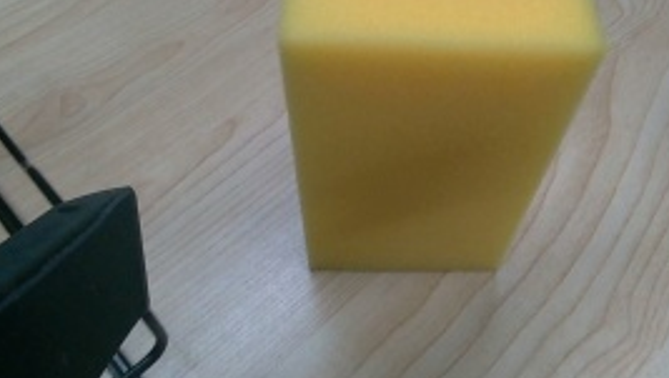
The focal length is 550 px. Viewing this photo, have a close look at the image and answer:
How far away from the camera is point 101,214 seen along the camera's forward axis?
0.079 metres

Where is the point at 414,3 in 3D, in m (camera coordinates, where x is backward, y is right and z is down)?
(-0.115, 0.017, -0.040)

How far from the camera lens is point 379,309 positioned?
7.54 inches

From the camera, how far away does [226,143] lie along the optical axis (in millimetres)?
230

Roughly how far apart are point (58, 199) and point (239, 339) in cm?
9.2

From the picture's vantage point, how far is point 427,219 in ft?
0.545

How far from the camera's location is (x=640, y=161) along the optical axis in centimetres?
22.4

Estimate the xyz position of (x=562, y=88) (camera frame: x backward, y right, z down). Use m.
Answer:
(-0.118, 0.051, -0.022)

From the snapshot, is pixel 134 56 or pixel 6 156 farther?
pixel 134 56

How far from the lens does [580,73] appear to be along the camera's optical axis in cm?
11.4

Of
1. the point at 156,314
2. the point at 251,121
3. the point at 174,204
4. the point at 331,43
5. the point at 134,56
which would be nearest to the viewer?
the point at 331,43

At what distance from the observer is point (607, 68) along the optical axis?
0.253 meters

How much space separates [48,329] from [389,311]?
0.452 ft

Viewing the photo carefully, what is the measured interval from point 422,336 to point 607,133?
12.5 cm

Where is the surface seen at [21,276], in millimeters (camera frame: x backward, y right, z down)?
(-64, -36, 10)

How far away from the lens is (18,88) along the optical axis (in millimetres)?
248

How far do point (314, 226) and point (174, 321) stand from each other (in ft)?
0.204

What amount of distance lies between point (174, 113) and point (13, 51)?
0.090m

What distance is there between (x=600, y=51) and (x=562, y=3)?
1.3 centimetres

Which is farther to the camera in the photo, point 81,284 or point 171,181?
point 171,181

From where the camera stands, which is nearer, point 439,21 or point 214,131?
point 439,21

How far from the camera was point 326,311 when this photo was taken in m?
0.191

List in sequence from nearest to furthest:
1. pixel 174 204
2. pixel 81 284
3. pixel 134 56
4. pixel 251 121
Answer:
pixel 81 284
pixel 174 204
pixel 251 121
pixel 134 56
